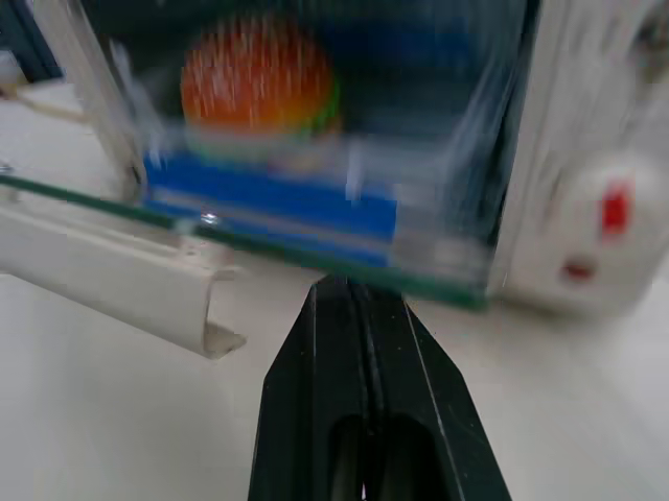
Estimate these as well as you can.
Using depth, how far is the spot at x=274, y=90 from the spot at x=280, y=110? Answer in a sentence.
Measured point to point, the spot at x=274, y=90 and the spot at x=280, y=110 are 0.011 m apart.

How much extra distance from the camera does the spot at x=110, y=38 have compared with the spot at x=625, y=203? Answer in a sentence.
Along the optical axis, the spot at x=110, y=38 is offset behind the spot at x=625, y=203 by 0.106 m.

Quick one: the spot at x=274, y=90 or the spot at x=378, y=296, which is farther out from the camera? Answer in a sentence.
Given the spot at x=378, y=296 and the spot at x=274, y=90, the farther one from the lens is the spot at x=274, y=90.

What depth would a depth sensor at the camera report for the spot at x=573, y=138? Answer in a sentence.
The distance between the camera and the spot at x=573, y=138 comes out to 0.135 m.

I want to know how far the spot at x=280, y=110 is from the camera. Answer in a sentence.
By my estimate, the spot at x=280, y=110 is 0.231 m from the camera.

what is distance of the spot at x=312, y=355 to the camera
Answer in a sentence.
The distance between the camera and the spot at x=312, y=355 comes out to 0.065 m.

